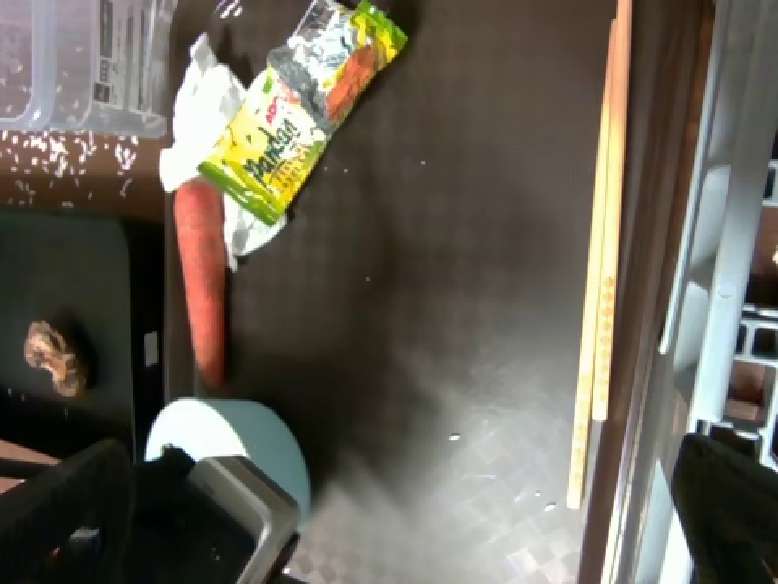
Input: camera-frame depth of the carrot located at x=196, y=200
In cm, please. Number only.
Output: 32.1
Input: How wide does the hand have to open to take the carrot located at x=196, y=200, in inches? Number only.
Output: 0.9
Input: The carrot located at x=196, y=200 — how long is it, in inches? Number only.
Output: 5.2
